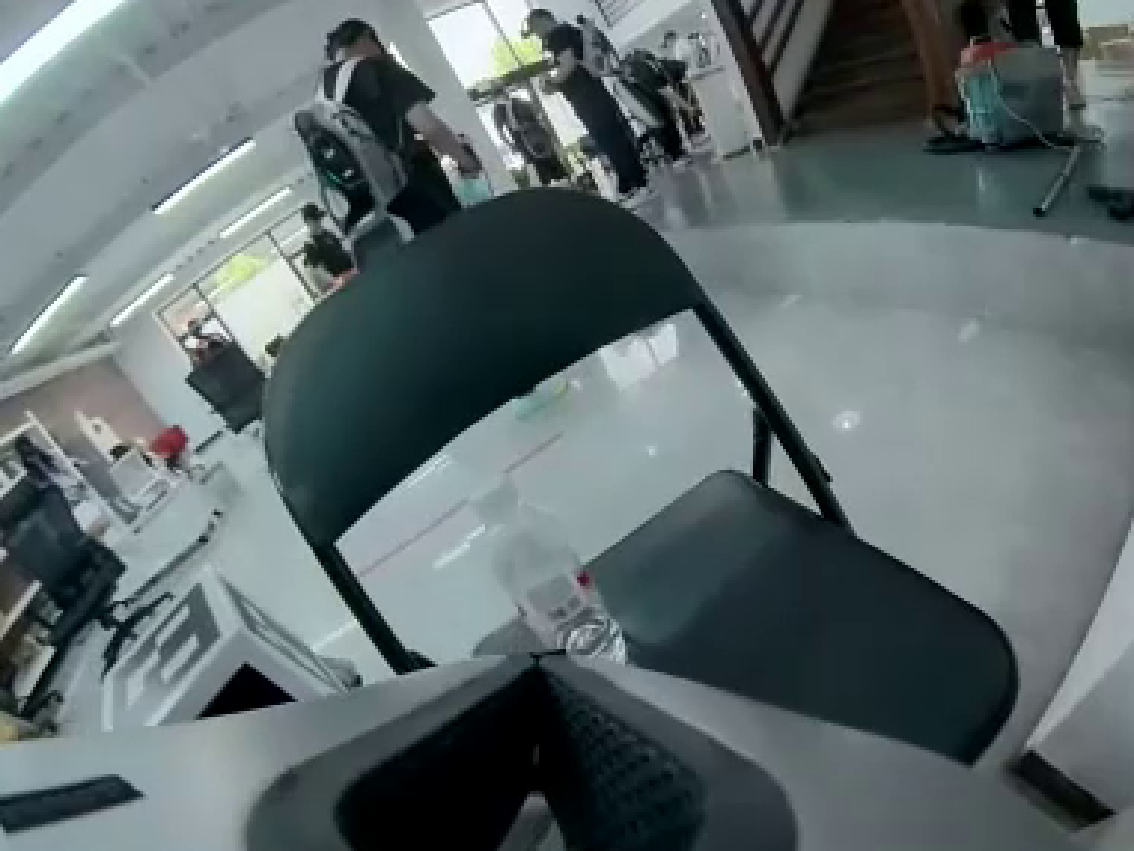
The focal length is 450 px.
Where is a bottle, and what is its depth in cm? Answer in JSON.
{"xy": [537, 566], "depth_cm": 30.6}
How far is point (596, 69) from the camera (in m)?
2.50
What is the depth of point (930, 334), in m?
1.09
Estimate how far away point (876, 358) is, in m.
1.15
